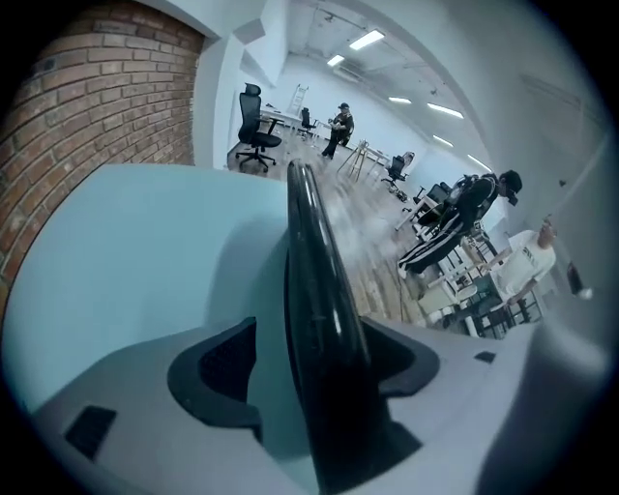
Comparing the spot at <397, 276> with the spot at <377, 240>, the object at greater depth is the spot at <377, 240>.
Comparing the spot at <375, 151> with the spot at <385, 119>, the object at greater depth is the spot at <385, 119>.
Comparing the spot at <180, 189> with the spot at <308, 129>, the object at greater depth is the spot at <308, 129>.
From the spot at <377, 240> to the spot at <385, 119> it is 6.15 metres.
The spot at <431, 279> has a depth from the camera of 1.87 metres.
